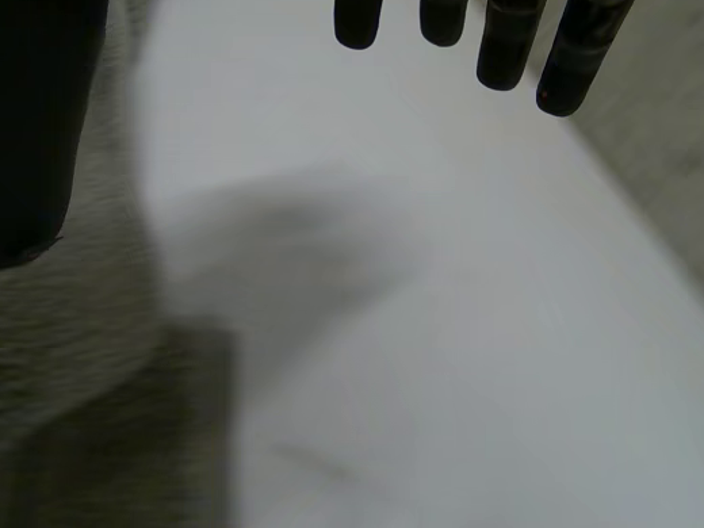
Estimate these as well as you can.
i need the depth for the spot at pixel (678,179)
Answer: I'd estimate 21.9 inches.
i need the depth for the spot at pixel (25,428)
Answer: I'd estimate 6.7 inches.
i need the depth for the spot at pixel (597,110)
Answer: I'd estimate 23.2 inches.
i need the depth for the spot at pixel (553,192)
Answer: I'd estimate 18.8 inches.
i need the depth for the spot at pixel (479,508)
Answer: I'd estimate 10.1 inches.
